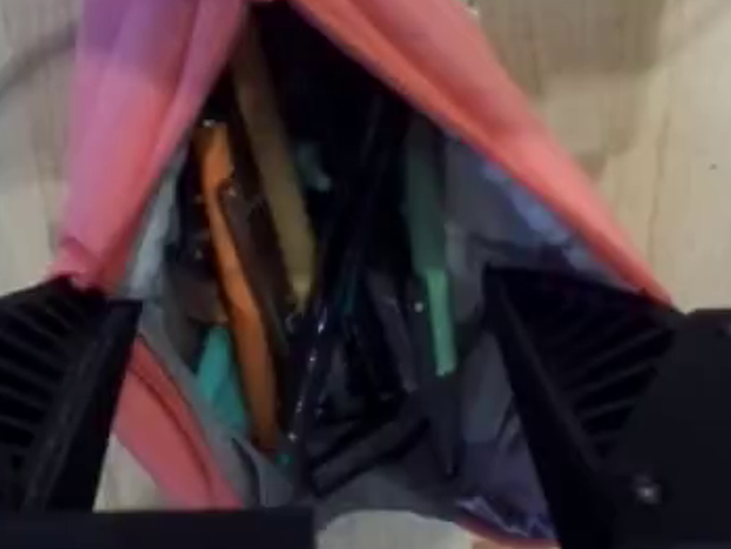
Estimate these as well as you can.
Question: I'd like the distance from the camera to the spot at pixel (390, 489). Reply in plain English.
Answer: The distance from the camera to the spot at pixel (390, 489) is 0.242 m.

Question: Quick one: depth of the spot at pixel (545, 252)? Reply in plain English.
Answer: The z-distance from the camera to the spot at pixel (545, 252) is 0.187 m.

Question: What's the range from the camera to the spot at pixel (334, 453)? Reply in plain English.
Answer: In camera coordinates, the spot at pixel (334, 453) has a depth of 0.244 m.

